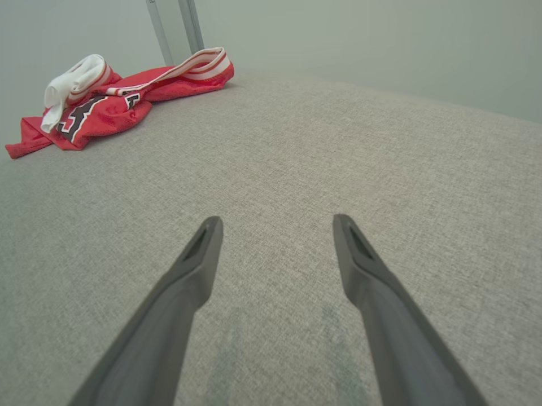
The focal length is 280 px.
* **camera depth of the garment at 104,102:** 30.8 cm
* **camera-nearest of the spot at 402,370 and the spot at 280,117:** the spot at 402,370
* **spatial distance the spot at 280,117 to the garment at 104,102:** 20.0 cm
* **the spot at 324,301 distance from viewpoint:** 14.4 cm
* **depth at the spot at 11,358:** 15.6 cm
